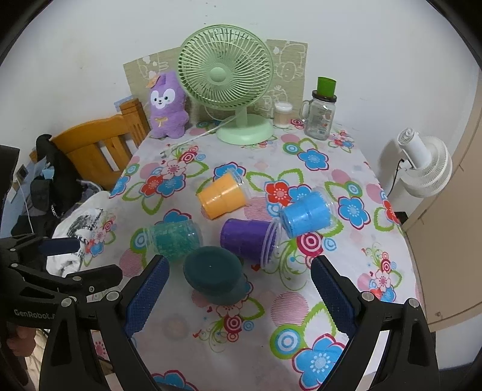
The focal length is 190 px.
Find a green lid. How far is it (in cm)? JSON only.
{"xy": [326, 87], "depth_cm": 37.4}
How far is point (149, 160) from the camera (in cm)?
48.4
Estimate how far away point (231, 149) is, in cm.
48.4
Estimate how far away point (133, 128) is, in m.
0.562
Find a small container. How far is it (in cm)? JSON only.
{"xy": [282, 115], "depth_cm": 50.7}
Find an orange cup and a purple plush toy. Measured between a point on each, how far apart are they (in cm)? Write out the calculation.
Orange cup: pixel (223, 197), depth ≈ 31.2 cm
Purple plush toy: pixel (167, 105), depth ≈ 46.7 cm
Difference in the image plane ≈ 34.2 cm
Depth difference = 46.7 − 31.2 = 15.5 cm
Total distance = √(difference in the image plane² + depth difference²) = √(34.2² + 15.5²) = 37.5 cm
